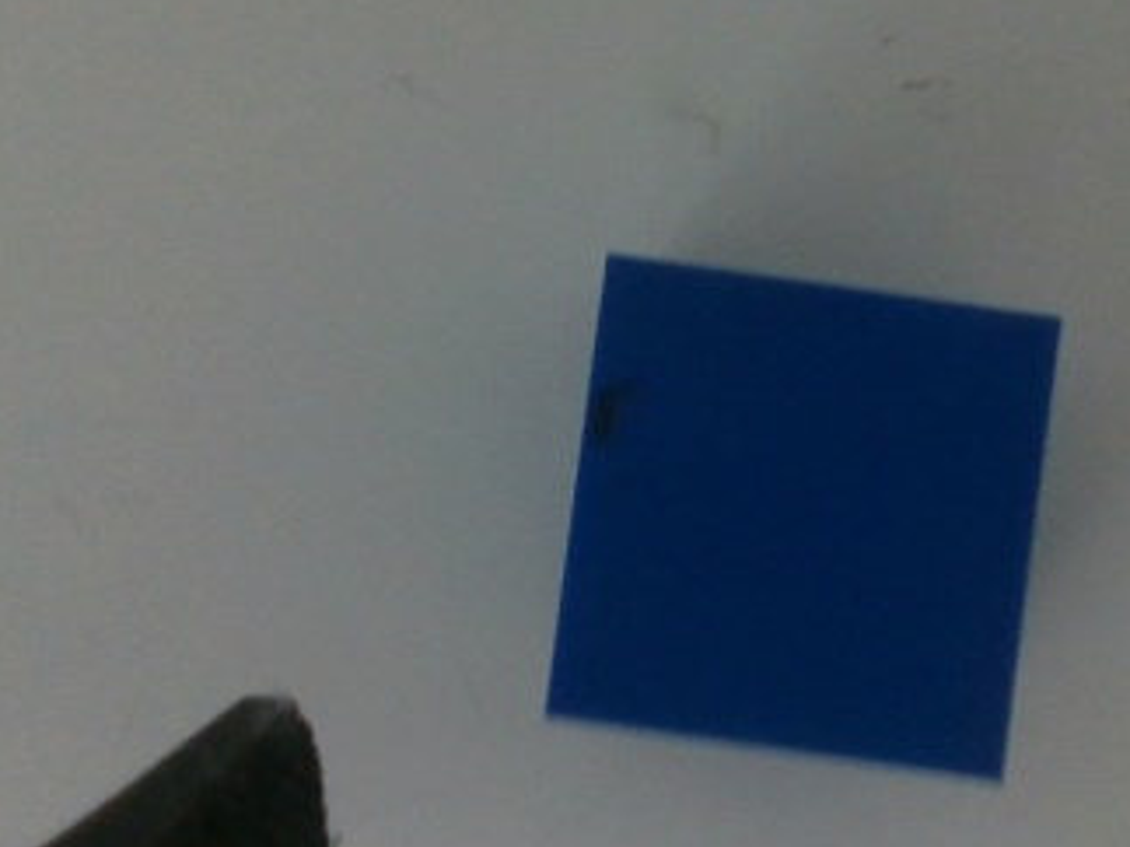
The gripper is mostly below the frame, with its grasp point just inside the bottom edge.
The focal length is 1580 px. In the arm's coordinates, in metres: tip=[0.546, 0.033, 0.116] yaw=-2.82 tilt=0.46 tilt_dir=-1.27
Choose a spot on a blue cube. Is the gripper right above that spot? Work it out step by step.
Blue cube: at (816, 414)
Going straight down, the gripper lands at: (769, 750)
Offset right in the image ≈ 0.006 m
Offset up in the image ≈ 0.036 m
Image right, in the arm's axes = (cos(yaw), sin(yaw)) = (cos(-2.82), sin(-2.82)) = (-0.949, -0.316)
Image up, in the arm's axes = (-sin(yaw), cos(yaw)) = (0.316, -0.949)
Move = offset right × image right + offset up × image up = 0.006 × (-0.949, -0.316) + 0.036 × (0.316, -0.949) = (0.006, -0.036) m
Goal = tip + move = (0.546, 0.033) + (0.006, -0.036) = (0.552, -0.003) m
Distance to move = √(0.006² + (-0.036)²) = 0.036 m
Lined up (within 0.02 m)? 0.036 ≥ 0.02, so no
